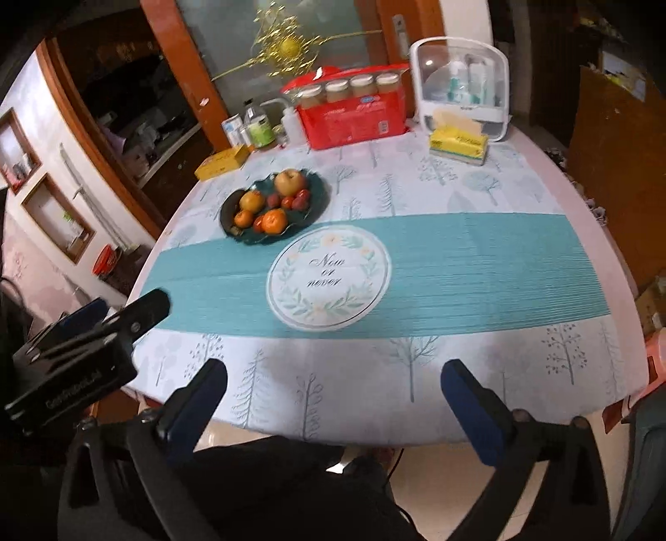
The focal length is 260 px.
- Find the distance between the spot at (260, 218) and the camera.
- 47.8cm
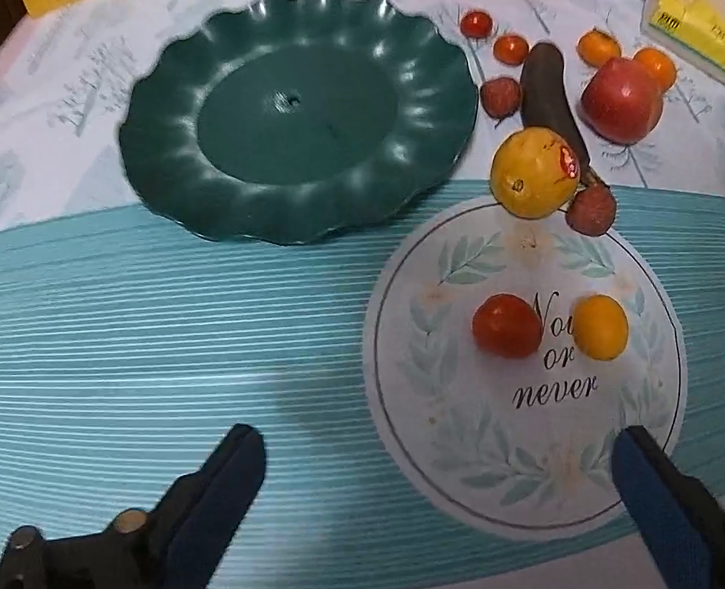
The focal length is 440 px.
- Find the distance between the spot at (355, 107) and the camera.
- 27.8cm
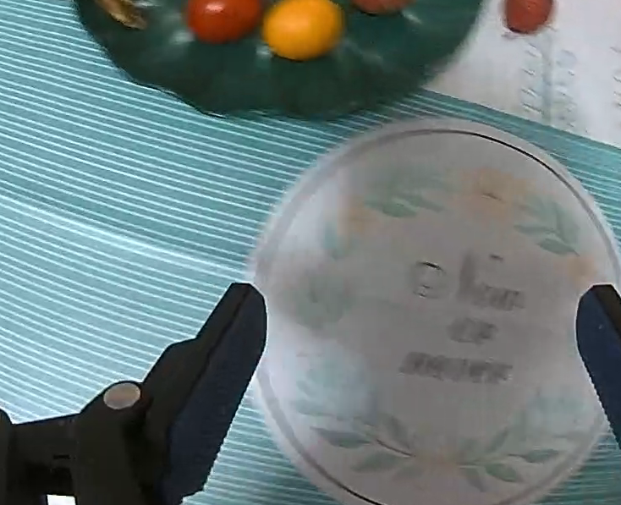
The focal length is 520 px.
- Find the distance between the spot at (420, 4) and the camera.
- 25.3cm
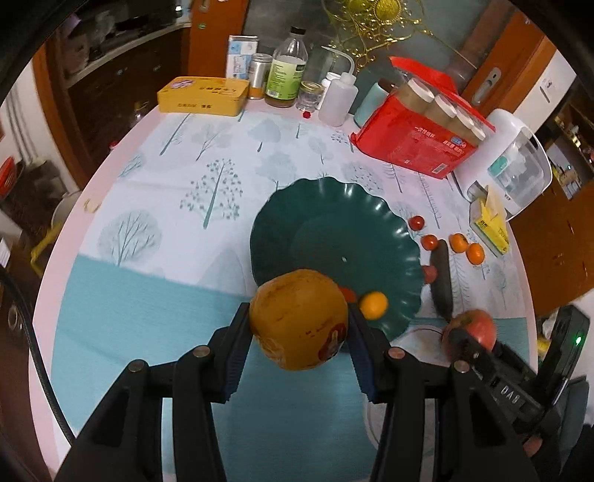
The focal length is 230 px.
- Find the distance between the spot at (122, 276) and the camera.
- 21.0cm
